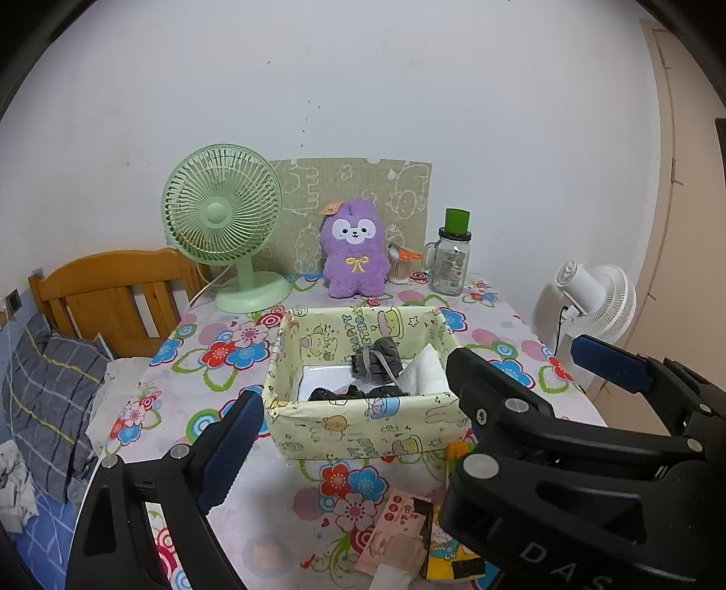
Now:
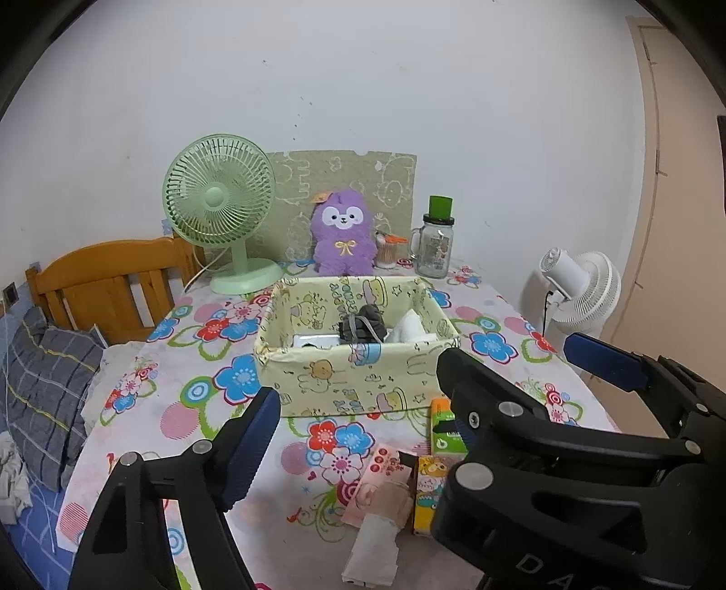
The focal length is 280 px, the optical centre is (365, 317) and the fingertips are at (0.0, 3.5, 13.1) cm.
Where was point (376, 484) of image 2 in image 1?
[390, 533]
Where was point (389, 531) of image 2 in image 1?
[403, 581]
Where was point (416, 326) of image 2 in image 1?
[434, 365]
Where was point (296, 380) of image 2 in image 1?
[309, 431]
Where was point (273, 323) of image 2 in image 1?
[281, 365]
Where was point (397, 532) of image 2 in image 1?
[410, 580]
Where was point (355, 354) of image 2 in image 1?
[371, 409]
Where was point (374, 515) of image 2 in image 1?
[388, 566]
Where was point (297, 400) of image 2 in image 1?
[309, 447]
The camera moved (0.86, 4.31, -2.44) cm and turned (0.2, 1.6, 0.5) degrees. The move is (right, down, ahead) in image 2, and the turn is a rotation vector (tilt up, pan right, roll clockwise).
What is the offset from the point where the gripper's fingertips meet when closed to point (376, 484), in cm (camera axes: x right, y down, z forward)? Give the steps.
In image 1: (390, 533)
Lens distortion: too large to triangulate
Depth ≈ 21.6 cm
Right of the camera ≈ 1.0 cm
Down from the camera ≈ 14.8 cm
Offset = (right, down, depth) - fingertips = (1.0, 14.8, 21.6) - (0.0, 3.5, 13.1) = (1.0, 11.3, 8.5) cm
If I closed now, would that point be between the fingertips? no
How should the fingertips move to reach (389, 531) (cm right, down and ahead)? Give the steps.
In image 1: (403, 581)
Lens distortion: too large to triangulate
Depth ≈ 16.7 cm
Right of the camera ≈ 1.8 cm
Down from the camera ≈ 16.4 cm
Offset = (right, down, depth) - fingertips = (1.8, 16.4, 16.7) - (0.0, 3.5, 13.1) = (1.8, 12.9, 3.6) cm
If I closed now, would that point be between the fingertips? no
